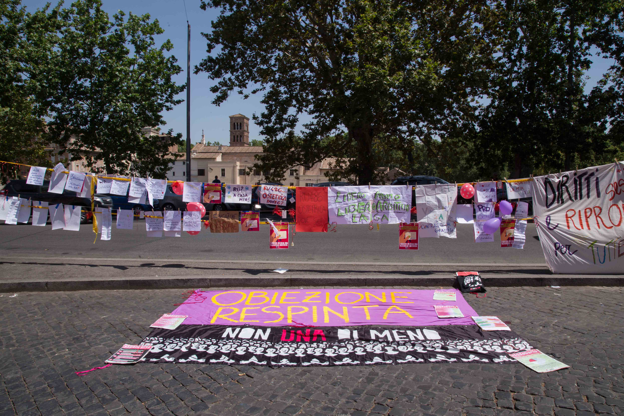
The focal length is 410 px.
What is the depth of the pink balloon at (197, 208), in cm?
784.4
